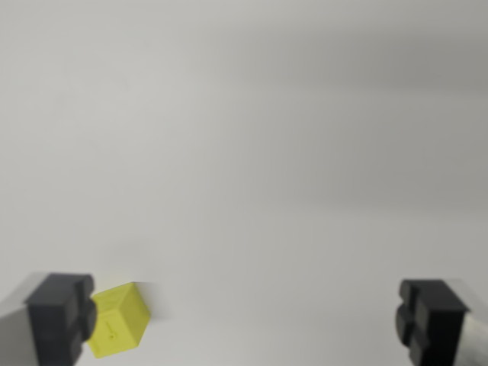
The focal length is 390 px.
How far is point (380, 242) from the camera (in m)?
0.46
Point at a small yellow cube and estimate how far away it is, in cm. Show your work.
Pixel: (124, 316)
Edge pixels: (106, 290), (126, 349)
Span in pixels = sqrt((126 - 106)^2 + (349 - 290)^2) = 62 px
Real span ≈ 7.4 cm
Depth = focal length * real span / span in pixels = 390 * 7.4 / 62 = 46.5 cm
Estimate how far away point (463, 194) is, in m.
0.44
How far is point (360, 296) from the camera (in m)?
0.48
